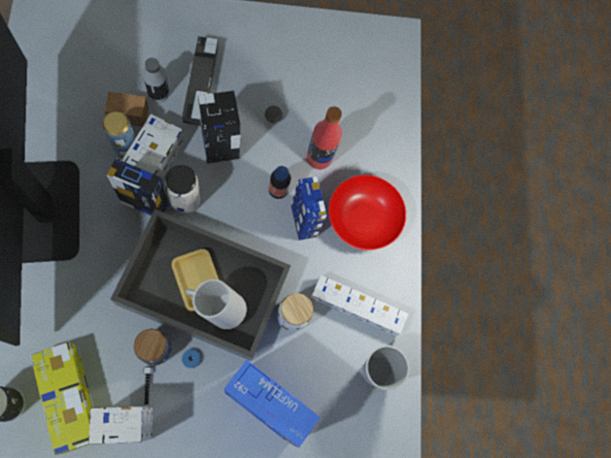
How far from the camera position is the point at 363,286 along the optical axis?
144.9cm

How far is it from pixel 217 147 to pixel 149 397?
52.2cm

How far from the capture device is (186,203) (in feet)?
4.51

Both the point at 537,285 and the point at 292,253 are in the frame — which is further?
the point at 537,285

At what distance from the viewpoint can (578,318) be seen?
2.45 meters

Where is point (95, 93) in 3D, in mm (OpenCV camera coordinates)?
(-469, -303, 1503)

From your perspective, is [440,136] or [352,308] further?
[440,136]

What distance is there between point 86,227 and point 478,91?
1.77 m

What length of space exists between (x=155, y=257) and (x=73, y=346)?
241 mm

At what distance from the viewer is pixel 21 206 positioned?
1291mm

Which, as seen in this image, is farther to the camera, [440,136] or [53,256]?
[440,136]

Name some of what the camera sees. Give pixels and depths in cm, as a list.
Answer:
- gear (193, 362): 135.5 cm
- cup (386, 368): 140.3 cm
- box (220, 126): 131.3 cm

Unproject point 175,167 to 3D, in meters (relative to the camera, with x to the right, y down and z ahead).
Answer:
(-0.257, -0.122, 1.328)

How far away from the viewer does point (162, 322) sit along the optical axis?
1343mm

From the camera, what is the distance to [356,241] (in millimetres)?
1460

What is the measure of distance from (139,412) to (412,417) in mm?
552

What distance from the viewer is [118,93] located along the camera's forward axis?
4.758 ft

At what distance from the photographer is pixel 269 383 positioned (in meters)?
1.17
